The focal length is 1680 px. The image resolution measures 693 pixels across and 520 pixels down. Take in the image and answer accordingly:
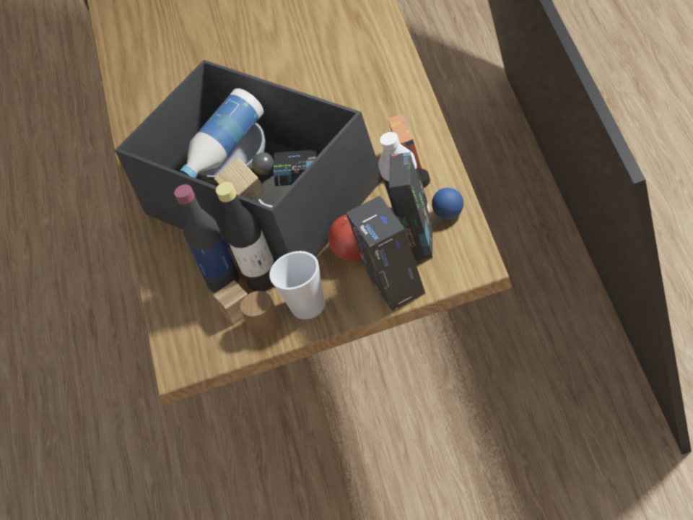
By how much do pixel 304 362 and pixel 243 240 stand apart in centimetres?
85.6

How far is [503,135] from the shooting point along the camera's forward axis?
13.120ft

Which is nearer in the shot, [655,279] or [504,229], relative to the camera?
[655,279]

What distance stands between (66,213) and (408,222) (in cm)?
157.7

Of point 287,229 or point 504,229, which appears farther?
point 504,229

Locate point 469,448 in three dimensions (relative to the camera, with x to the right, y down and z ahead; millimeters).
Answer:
(249, 382, 3407)

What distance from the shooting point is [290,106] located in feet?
10.09

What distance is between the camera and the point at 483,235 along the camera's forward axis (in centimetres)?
291.4

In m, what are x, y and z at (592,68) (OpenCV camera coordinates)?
(0.596, -0.463, 4.078)

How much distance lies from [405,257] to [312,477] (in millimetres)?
828

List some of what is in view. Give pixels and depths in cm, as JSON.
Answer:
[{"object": "cube", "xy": [231, 301], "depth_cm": 289.4}]

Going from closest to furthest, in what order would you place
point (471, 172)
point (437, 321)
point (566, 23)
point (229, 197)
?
point (229, 197) < point (437, 321) < point (471, 172) < point (566, 23)

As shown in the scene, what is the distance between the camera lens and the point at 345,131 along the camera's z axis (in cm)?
293.2

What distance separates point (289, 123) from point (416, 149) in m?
0.24

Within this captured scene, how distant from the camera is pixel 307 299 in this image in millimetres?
2841

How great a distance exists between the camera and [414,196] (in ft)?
9.22

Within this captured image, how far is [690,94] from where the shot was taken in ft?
12.91

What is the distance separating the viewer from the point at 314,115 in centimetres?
304.7
